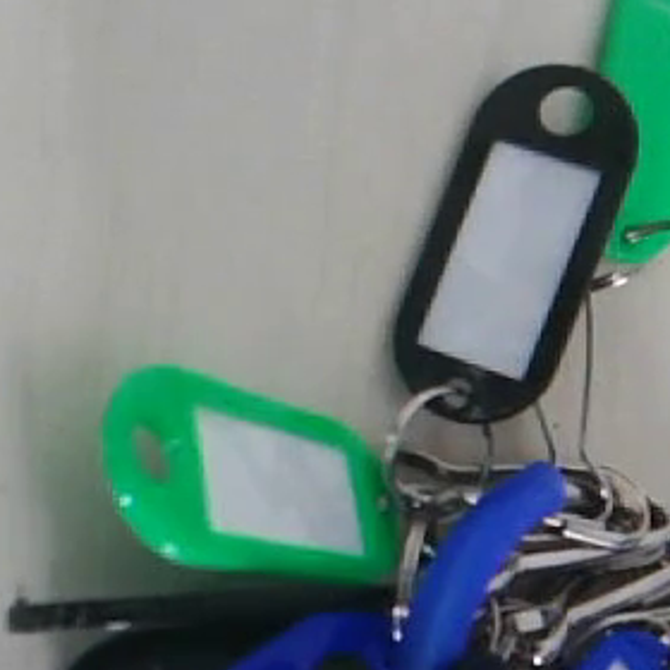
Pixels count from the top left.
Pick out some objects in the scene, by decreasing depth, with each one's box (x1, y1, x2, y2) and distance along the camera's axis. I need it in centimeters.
black key tag: [392, 65, 636, 424], 15.8 cm
green key tag: [103, 366, 397, 584], 12.6 cm

